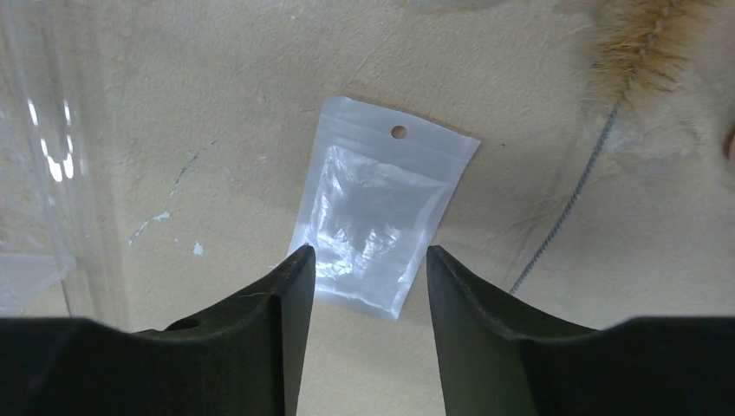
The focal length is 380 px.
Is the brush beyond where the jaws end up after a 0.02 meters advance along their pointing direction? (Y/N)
Y
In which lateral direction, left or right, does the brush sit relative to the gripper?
right
